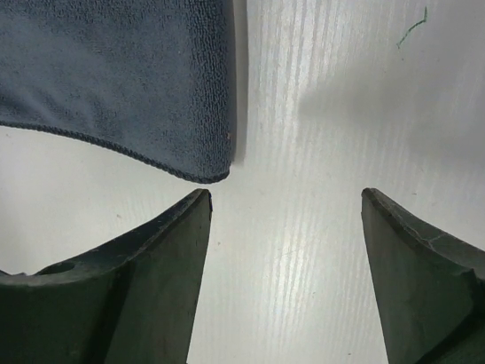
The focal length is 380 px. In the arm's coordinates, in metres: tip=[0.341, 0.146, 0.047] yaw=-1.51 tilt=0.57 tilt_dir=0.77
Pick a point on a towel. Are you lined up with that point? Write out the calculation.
Towel: pixel (75, 27)
Where the gripper would land: (317, 152)
Gap right in the image ≈ -0.129 m
Gap up in the image ≈ 0.052 m
Image right, in the arm's axes = (cos(yaw), sin(yaw)) = (cos(-1.51), sin(-1.51)) = (0.061, -0.998)
Image up, in the arm's axes = (-sin(yaw), cos(yaw)) = (0.998, 0.061)
Move = gap right · image right + gap up · image up = -0.129 · (0.061, -0.998) + 0.052 · (0.998, 0.061) = (0.044, 0.132) m
Goal = tip + move = (0.341, 0.146) + (0.044, 0.132) = (0.385, 0.278) m
Distance to move = √(0.044² + 0.132²) = 0.139 m
Lined up (within 0.02 m)? 0.139 ≥ 0.02, so no
